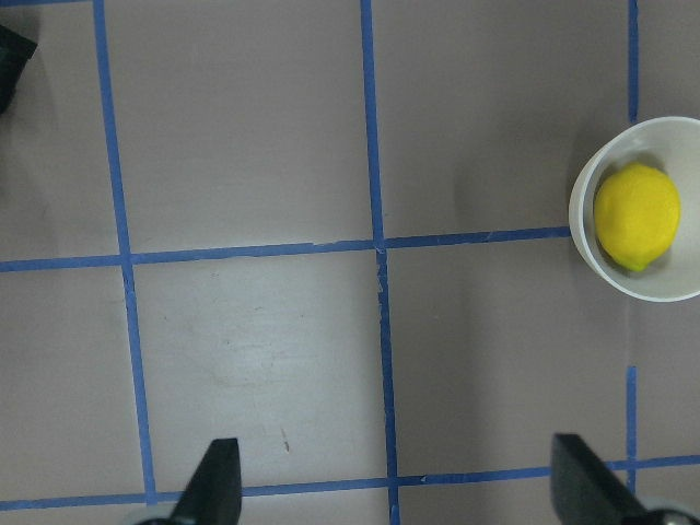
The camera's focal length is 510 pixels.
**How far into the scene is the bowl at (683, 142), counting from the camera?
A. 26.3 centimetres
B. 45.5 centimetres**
B

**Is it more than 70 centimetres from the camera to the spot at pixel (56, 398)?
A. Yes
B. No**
B

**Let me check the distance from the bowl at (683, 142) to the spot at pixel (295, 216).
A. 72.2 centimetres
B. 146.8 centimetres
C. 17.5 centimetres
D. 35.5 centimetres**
D

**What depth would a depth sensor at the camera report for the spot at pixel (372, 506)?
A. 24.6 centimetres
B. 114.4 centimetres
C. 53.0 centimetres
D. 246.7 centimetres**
C

